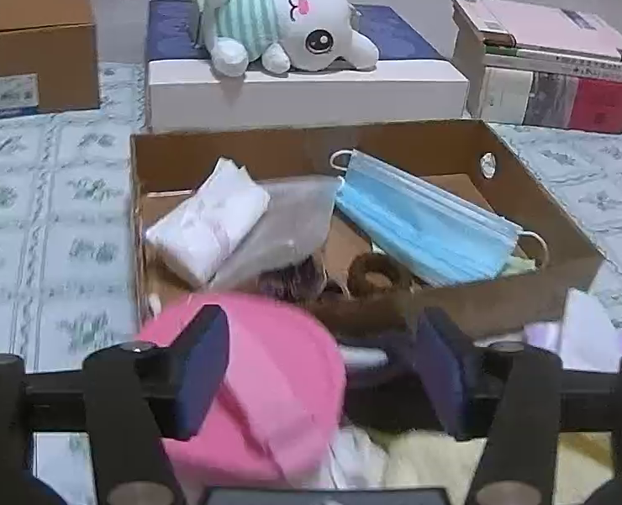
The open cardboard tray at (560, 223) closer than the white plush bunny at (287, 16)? yep
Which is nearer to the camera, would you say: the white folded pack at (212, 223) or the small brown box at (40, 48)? white folded pack
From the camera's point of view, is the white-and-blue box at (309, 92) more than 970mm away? nope
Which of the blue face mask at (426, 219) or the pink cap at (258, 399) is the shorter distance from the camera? pink cap
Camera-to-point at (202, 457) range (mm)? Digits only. 222
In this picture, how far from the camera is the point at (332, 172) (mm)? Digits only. 584
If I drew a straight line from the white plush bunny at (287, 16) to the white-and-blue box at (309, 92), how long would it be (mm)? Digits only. 84
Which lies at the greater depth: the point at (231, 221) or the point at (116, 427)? point at (231, 221)
